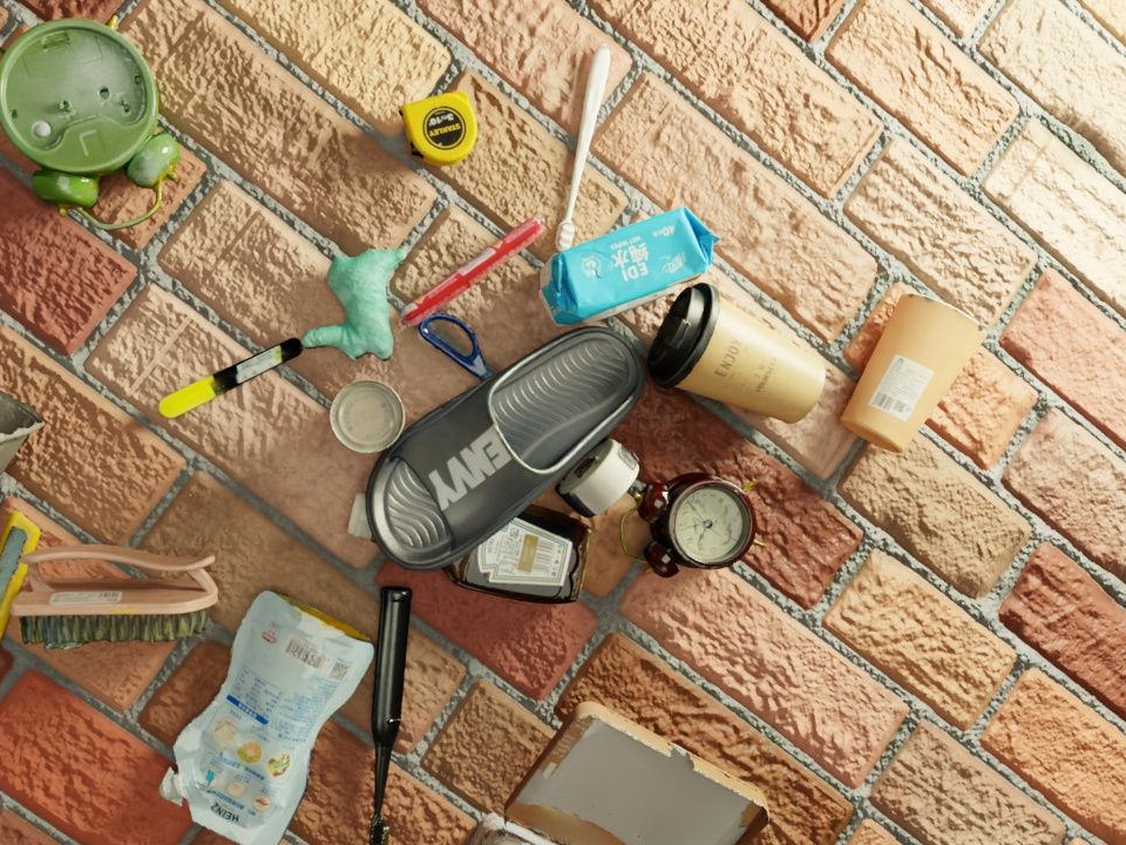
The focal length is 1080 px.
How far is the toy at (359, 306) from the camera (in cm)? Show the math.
Edges: (355, 255), (354, 359)
True span across the view ≈ 8.4 cm
Apparent span = √((355 − 354)² + (359 − 255)²) = 104 px
Depth = focal length × true span / apparent span = 1080 × 8.4 / 104 = 87.2 cm
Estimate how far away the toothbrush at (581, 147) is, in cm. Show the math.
Edges: (604, 44), (561, 250)
True span across the view ≈ 17.8 cm
Apparent span = √((604 − 561)² + (250 − 44)²) = 210 px
Depth = focal length × true span / apparent span = 1080 × 17.8 / 210 = 91.5 cm
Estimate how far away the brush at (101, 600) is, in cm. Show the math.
Edges: (11, 603), (218, 589)
True span across the view ≈ 15.9 cm
Apparent span = √((218 − 11)² + (603 − 589)²) = 207 px
Depth = focal length × true span / apparent span = 1080 × 15.9 / 207 = 83.0 cm
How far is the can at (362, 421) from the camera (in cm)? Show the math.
Edges: (328, 416), (405, 416)
True span across the view ≈ 5.8 cm
Apparent span = 405 − 328 = 77 px
Depth = focal length × true span / apparent span = 1080 × 5.8 / 77 = 81.4 cm
